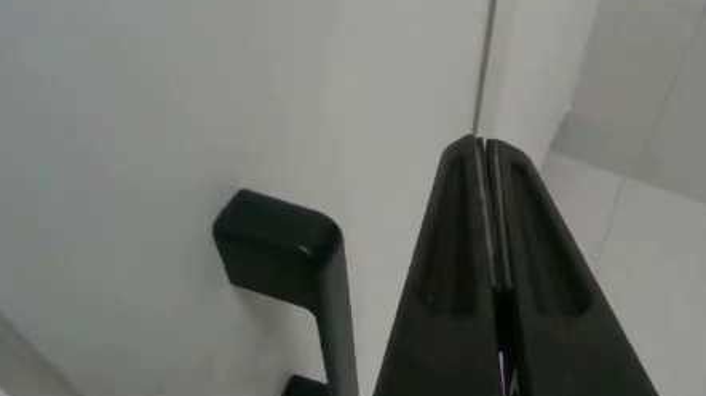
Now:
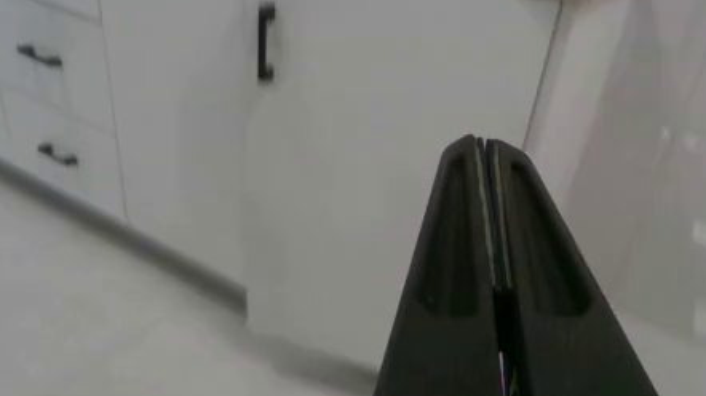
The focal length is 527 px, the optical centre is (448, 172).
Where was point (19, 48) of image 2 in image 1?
out of view
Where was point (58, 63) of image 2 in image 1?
out of view
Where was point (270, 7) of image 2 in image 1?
out of view
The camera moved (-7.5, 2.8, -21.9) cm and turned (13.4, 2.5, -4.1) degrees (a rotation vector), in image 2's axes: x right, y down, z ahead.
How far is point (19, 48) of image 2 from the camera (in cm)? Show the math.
Match in image 1: out of view, so can't triangulate
Depth: about 104.9 cm
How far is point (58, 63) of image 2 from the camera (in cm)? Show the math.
Match in image 1: out of view, so can't triangulate
Depth: about 102.0 cm
